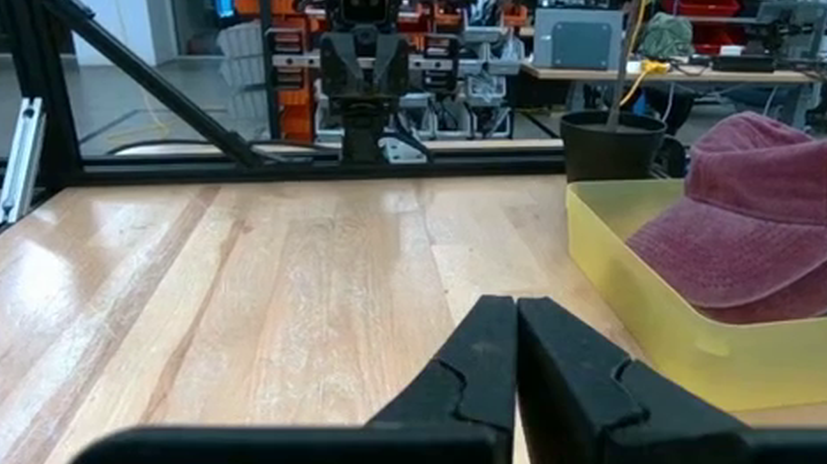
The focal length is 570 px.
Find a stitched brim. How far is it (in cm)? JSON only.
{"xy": [727, 258], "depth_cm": 38.3}
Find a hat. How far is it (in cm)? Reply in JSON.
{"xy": [810, 219], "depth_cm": 37.1}
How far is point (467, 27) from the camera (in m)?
2.33
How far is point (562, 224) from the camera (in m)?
0.62
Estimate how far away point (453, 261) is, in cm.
53.2
